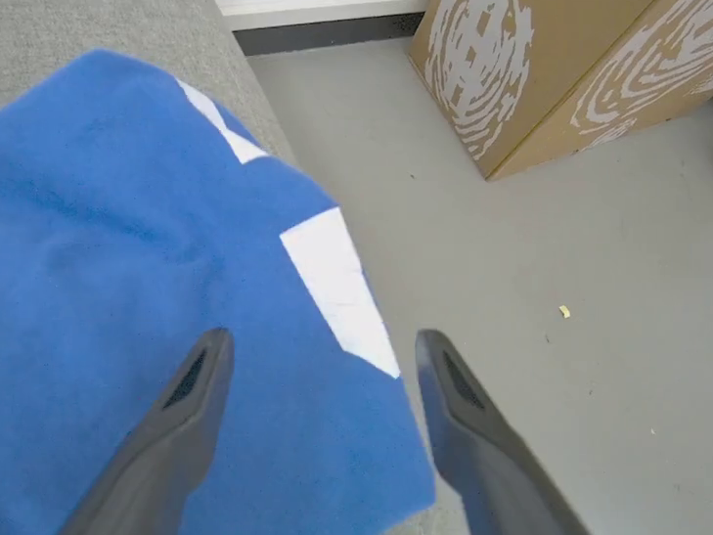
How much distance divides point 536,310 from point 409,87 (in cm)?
42.0

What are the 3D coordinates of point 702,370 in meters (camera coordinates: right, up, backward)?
(0.549, -0.164, -0.782)

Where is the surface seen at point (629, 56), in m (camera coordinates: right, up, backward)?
(0.340, 0.263, -0.620)

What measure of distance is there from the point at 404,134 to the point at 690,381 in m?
0.591

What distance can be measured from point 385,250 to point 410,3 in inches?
16.07

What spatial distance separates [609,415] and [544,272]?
223 mm

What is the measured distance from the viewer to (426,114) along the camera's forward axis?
0.815 metres

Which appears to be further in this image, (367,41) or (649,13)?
(367,41)

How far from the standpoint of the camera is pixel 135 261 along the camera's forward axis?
13.5 cm

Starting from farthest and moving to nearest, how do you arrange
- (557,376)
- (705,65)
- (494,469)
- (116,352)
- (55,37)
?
(705,65) > (557,376) > (55,37) > (116,352) > (494,469)

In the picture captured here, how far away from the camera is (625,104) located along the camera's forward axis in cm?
78.4

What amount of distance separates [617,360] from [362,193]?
0.458m

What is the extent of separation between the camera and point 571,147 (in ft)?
2.829

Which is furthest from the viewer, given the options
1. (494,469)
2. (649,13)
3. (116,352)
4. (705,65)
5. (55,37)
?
(705,65)

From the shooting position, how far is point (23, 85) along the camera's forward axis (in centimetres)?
15.5

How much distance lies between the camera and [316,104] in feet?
2.468

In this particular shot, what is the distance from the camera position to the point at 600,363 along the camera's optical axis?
72.6cm

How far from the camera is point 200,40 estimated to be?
0.708ft

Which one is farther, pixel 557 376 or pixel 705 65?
pixel 705 65

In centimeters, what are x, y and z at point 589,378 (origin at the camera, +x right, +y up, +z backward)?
(33.3, -16.1, -70.5)

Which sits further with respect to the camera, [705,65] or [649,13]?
[705,65]

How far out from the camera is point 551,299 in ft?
2.453

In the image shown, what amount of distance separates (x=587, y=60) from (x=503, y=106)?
14.0 cm
